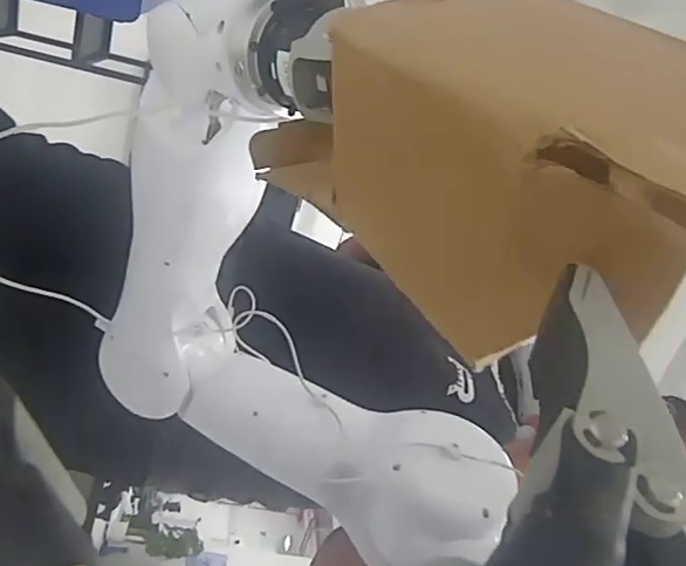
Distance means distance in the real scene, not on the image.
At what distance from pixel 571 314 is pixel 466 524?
1.262 feet

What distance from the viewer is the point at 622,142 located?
0.117 meters

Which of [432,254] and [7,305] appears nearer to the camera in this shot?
[432,254]

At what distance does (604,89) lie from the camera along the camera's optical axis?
5.22 inches

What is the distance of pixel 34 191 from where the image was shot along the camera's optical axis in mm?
694

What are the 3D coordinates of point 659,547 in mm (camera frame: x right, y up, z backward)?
(44, -37, -83)

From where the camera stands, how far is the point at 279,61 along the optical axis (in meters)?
0.299

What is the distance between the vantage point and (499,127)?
0.130 meters

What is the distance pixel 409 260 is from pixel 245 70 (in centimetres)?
19.6

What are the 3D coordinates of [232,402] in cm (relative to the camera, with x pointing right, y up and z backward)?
(-10.2, -10.9, -51.6)

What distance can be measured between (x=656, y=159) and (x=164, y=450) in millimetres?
664

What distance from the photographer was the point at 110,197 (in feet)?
2.324

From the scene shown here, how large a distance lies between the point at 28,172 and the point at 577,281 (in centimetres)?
75.8

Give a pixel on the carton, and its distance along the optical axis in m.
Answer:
(537, 144), 0.123 m

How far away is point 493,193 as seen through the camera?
14.2 centimetres

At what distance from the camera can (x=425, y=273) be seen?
18.0 centimetres
